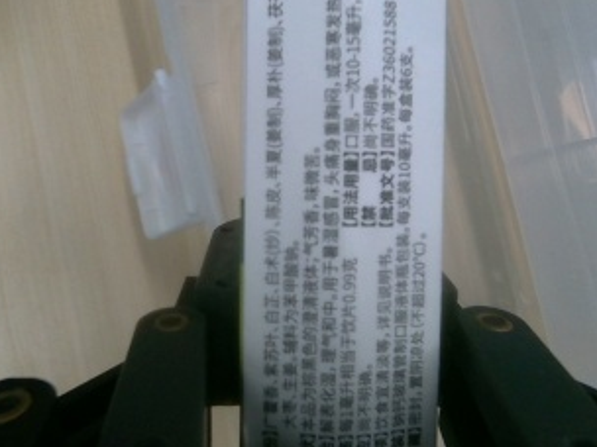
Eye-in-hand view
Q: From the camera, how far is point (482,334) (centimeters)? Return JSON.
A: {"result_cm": 7.2}
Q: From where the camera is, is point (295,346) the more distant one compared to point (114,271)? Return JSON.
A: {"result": false}
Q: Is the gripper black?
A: Yes, it's black.
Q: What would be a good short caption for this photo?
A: Robot gripper holding a printed medicine box
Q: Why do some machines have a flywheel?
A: A flywheel stores energy as it spins, which helps keep the machine running at a steady speed.
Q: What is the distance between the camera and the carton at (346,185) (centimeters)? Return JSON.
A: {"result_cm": 6.6}
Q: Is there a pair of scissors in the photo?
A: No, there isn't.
